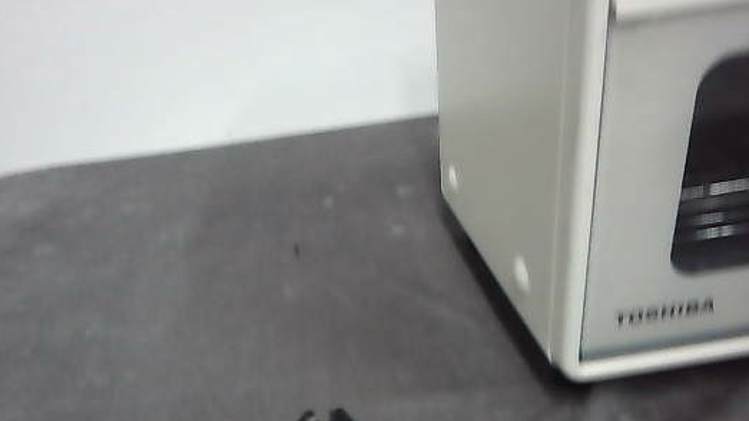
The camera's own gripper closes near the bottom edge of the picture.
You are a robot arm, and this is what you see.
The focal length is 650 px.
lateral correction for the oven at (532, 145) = right
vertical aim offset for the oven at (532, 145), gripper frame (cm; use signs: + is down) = -2.8
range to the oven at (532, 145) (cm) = 26.7
